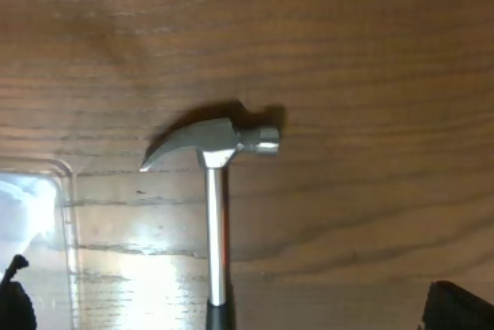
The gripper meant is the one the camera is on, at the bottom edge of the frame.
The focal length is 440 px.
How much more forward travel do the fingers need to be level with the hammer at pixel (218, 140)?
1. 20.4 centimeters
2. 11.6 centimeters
2. 11.6 centimeters
